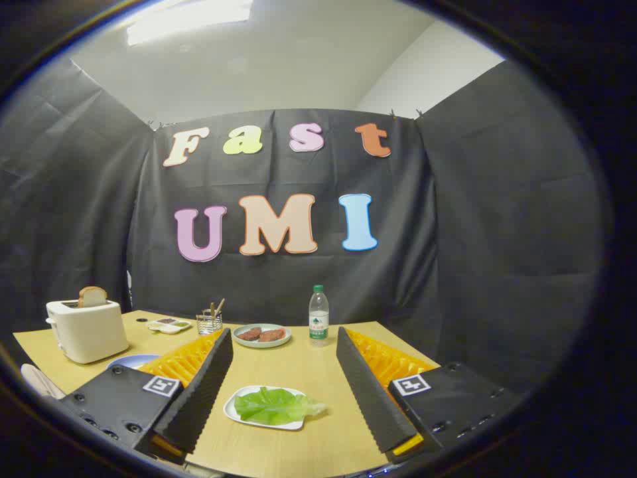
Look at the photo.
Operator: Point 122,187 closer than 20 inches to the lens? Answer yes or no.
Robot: No.
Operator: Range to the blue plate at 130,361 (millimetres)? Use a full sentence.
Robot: Relative to the camera, the blue plate at 130,361 sits at a depth of 290 millimetres.
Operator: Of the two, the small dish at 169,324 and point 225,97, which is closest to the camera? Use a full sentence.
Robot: Between the small dish at 169,324 and point 225,97, the one closer to the camera is the small dish at 169,324.
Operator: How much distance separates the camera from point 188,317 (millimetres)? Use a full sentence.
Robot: Relative to the camera, point 188,317 sits at a depth of 922 millimetres.
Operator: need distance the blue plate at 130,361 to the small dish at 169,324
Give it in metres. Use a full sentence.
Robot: The vector from the blue plate at 130,361 to the small dish at 169,324 has a length of 0.400 metres.
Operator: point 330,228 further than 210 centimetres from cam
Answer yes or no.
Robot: No.
